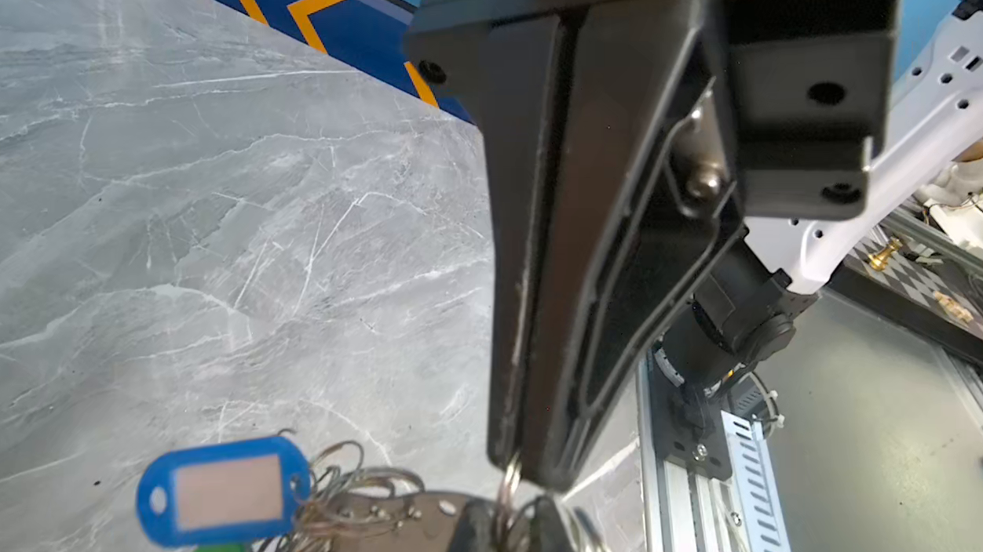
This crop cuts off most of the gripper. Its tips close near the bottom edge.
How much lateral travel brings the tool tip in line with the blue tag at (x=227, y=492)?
7.1 cm left
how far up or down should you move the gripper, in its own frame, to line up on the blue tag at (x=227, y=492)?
3.0 cm down
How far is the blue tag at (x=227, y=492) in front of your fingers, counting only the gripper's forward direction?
roughly 3.1 cm
